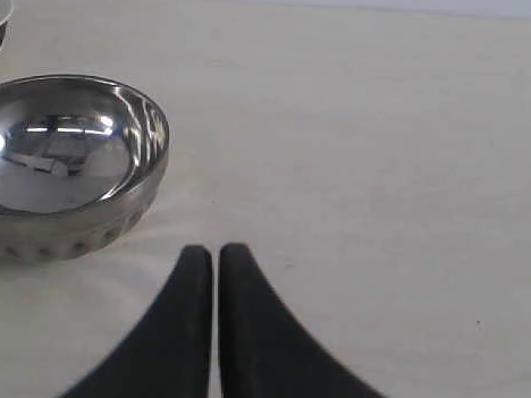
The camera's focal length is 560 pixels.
Determine the axial distance between the fingertips and the ribbed steel bowl. (in cm)
Not visible? Then just say N/A.
Answer:
26.1
